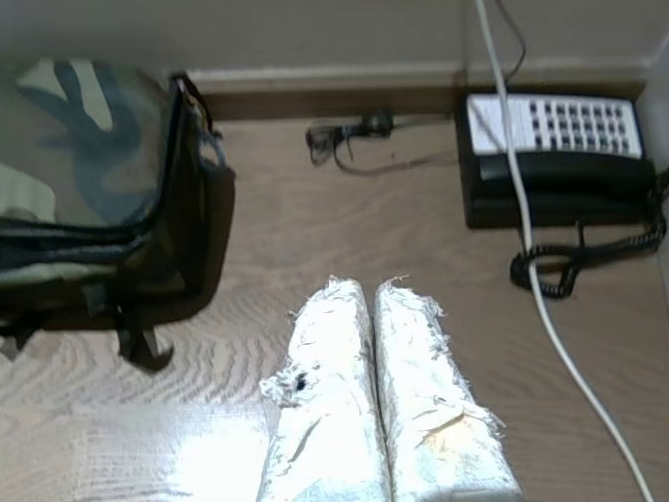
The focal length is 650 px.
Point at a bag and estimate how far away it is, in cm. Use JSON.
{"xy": [24, 194], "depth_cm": 59.4}
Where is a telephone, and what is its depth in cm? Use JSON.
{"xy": [592, 179], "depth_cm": 69.8}
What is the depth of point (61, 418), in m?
0.70
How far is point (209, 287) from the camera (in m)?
0.75
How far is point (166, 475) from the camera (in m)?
0.68
